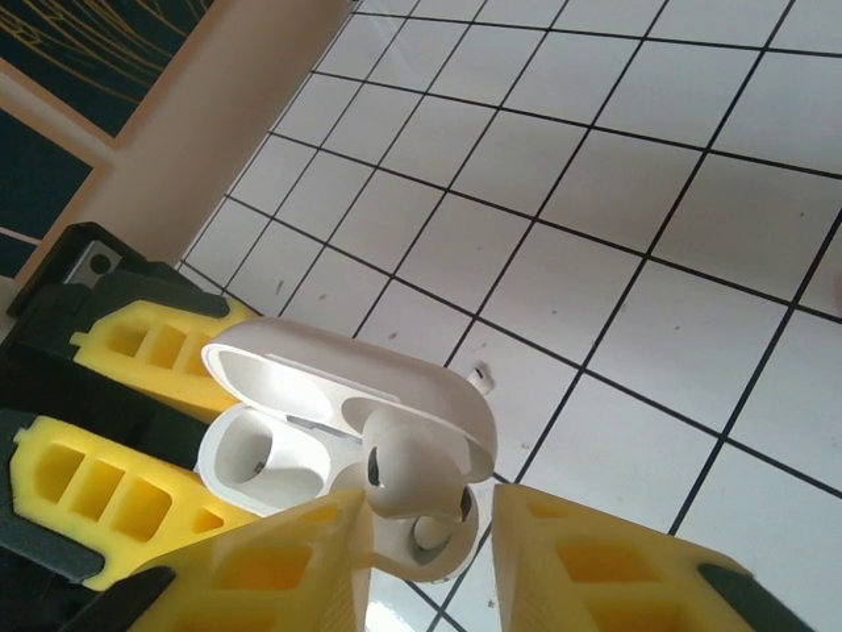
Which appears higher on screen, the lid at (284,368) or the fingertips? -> In the image, the lid at (284,368) appears higher than the fingertips.
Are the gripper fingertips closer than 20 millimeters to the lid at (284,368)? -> no
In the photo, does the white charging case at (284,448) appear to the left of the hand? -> yes
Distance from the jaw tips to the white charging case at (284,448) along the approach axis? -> Looks like 1.6 centimeters.
